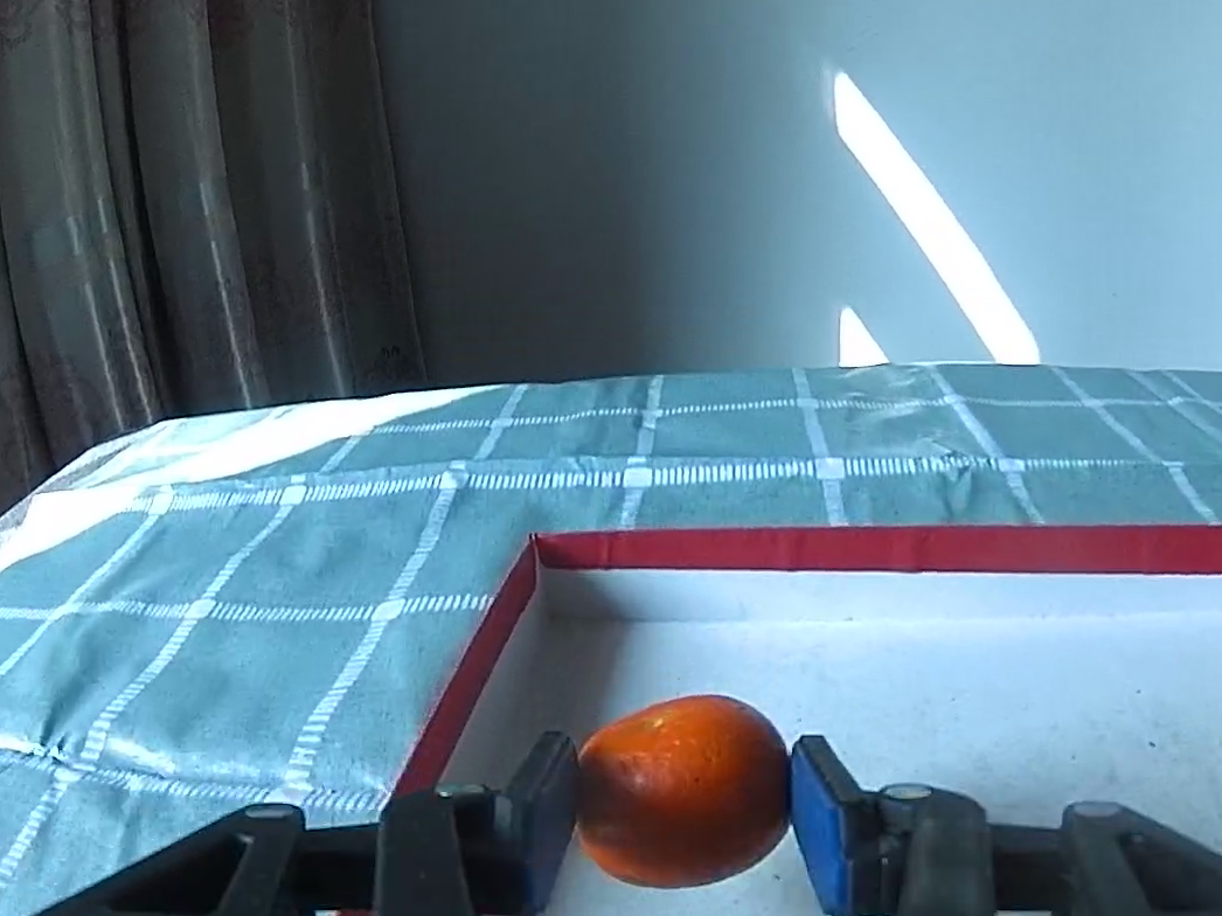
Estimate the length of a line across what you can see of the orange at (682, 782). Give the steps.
Real span ≈ 3.2 cm
Edges: (682, 698), (682, 886)
Apparent span = 886 - 698 = 188 px
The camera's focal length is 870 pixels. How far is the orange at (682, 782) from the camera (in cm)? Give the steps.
Depth = focal length · real span / apparent span = 870 · 3.2 / 188 = 14.8 cm
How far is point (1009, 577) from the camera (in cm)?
28.8
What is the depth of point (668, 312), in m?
1.132
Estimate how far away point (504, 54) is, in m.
1.014
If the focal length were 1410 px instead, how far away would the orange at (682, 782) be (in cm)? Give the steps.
Depth = focal length · real span / apparent span = 1410 · 3.2 / 188 = 24.0 cm
